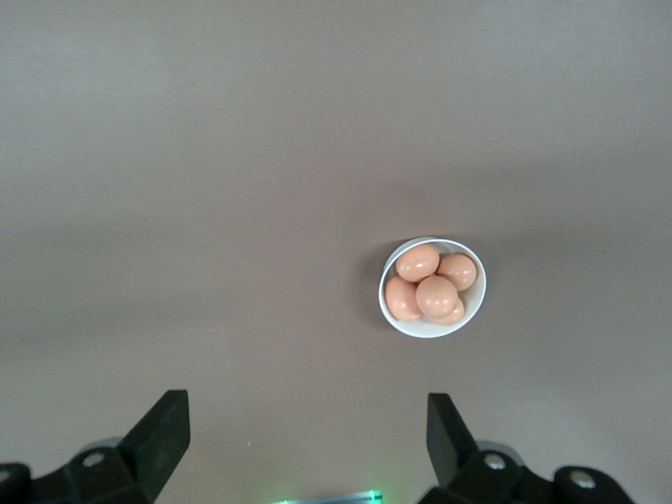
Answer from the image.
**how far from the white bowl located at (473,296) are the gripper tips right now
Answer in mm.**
It's 343 mm.

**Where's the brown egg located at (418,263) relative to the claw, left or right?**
For the brown egg located at (418,263), it's right.

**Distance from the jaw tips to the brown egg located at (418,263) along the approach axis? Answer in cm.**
27.7 cm.

